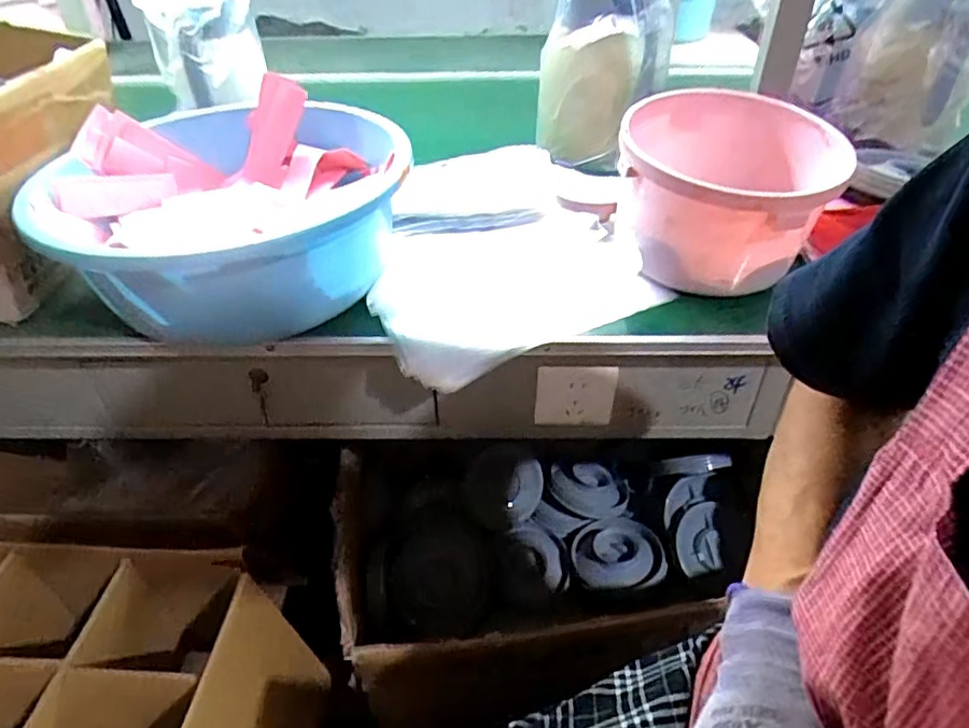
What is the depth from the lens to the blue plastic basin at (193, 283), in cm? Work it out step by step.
Edge pixels: (17, 233), (391, 220)
Physical size across the line of sight ~ 39.8 cm
Apparent size = sqrt((391 - 17)**2 + (233 - 220)**2) = 374 px
Focal length ~ 610 px
Distance from the camera = focal length * physical size / apparent size = 610 * 39.8 / 374 = 64.9 cm
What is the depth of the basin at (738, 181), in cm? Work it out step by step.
Edge pixels: (617, 166), (857, 166)
Physical size across the line of sight ~ 25.4 cm
Apparent size = 857 - 617 = 240 px
Distance from the camera = focal length * physical size / apparent size = 610 * 25.4 / 240 = 64.6 cm
